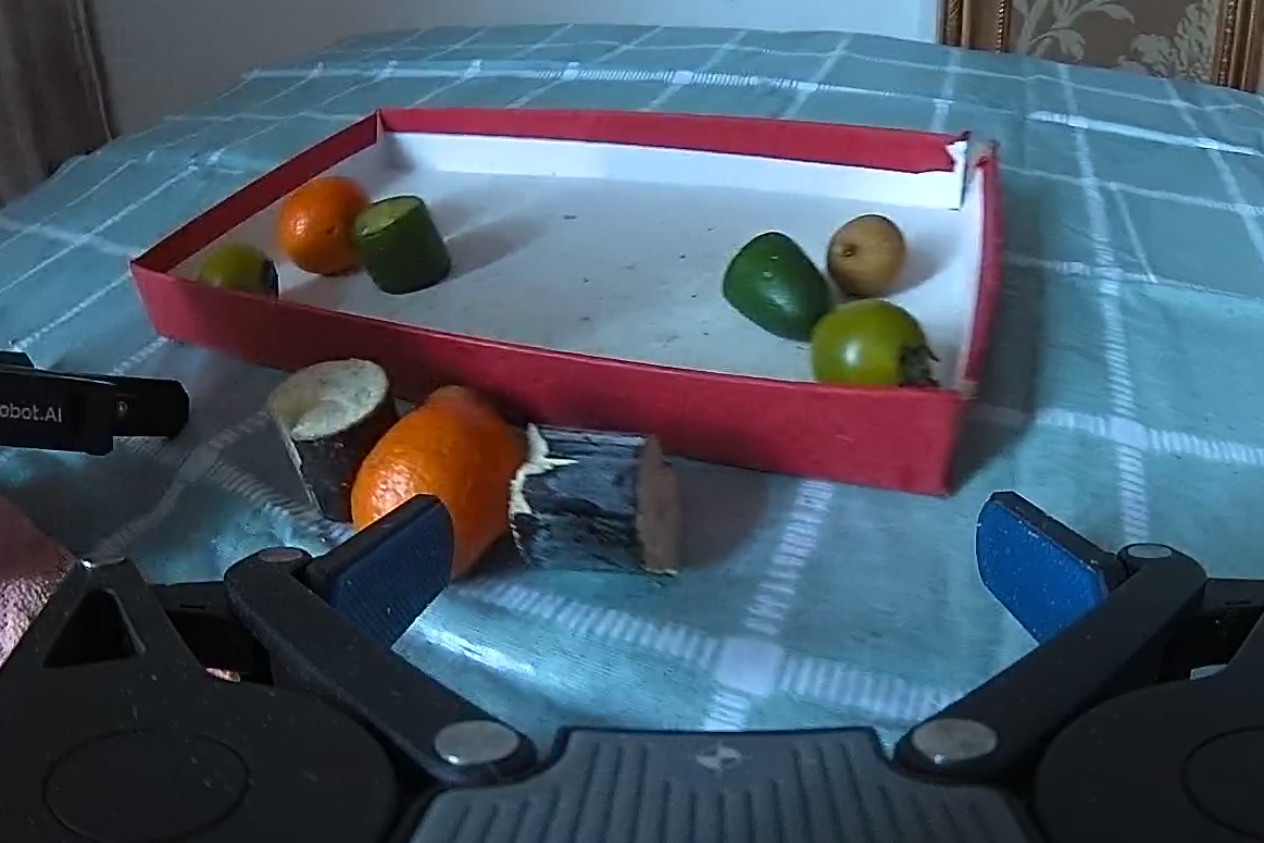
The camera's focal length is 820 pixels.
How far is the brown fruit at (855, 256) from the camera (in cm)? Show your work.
Actual size ≈ 2.8 cm
Edges: (826, 256), (904, 256)
Apparent size = 904 - 826 = 78 px
Depth = focal length · actual size / apparent size = 820 · 2.8 / 78 = 29.4 cm
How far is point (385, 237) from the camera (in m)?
0.290
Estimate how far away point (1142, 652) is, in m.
0.068
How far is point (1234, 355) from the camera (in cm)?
25.7
